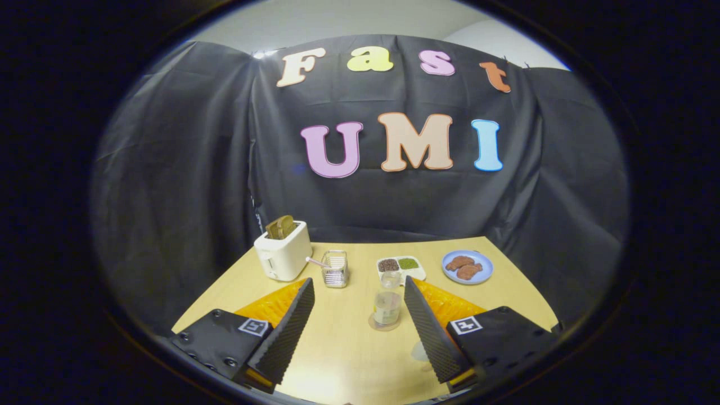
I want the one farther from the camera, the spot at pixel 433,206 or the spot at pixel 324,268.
the spot at pixel 433,206
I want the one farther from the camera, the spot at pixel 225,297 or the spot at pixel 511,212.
the spot at pixel 511,212
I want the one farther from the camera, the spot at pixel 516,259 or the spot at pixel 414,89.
the spot at pixel 516,259
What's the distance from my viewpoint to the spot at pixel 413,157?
792 mm
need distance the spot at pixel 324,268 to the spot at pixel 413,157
650 mm
